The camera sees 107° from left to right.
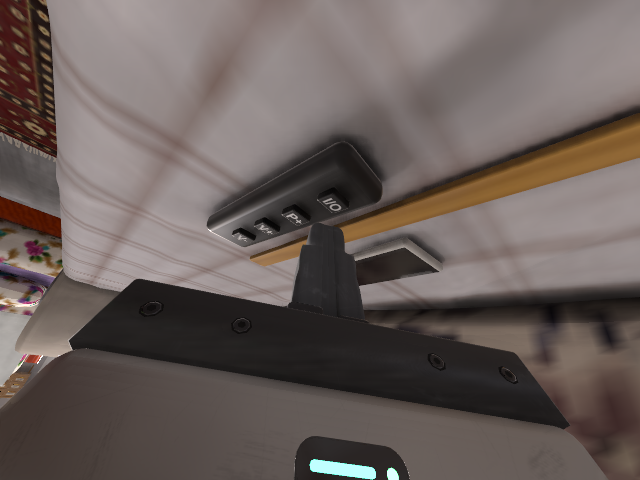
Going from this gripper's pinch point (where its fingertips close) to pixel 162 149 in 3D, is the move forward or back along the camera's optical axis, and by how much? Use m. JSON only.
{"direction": "forward", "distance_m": 0.020}

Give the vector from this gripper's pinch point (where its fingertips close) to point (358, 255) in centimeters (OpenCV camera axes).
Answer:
(3.9, 1.8, 10.8)

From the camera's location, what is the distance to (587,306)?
11.12 inches

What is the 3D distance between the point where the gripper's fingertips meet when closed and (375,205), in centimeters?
6.2

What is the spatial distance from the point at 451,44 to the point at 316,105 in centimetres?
6.3

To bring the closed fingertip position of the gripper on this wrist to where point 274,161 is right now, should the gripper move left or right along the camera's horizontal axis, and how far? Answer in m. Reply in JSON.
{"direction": "left", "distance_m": 0.035}

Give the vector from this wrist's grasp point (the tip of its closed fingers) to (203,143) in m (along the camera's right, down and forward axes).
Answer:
(-0.082, -0.065, 0.010)

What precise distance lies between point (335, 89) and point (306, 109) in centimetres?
1.9

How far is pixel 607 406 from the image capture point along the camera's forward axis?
229mm

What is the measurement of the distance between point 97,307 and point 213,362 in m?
1.010

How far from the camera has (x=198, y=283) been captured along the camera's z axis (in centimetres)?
52.8

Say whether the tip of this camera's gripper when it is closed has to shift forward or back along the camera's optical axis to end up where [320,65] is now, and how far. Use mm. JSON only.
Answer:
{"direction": "back", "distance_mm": 43}

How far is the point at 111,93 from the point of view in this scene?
0.137m

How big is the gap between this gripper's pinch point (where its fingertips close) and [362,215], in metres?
0.063

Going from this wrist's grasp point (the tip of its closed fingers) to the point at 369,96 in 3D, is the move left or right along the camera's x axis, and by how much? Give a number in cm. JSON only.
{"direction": "right", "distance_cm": 2.2}

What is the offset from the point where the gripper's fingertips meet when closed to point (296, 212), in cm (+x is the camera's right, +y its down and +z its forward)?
(-1.9, -1.8, 1.6)

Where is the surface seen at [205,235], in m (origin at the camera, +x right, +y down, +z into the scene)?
(-0.141, -0.006, 0.293)

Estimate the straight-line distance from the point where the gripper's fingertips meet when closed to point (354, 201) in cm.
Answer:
3.2

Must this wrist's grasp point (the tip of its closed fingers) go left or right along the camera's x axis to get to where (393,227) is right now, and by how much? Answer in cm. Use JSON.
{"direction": "right", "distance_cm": 6.0}

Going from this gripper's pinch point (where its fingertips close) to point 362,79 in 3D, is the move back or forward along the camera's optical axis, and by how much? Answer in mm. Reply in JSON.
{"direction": "back", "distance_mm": 40}
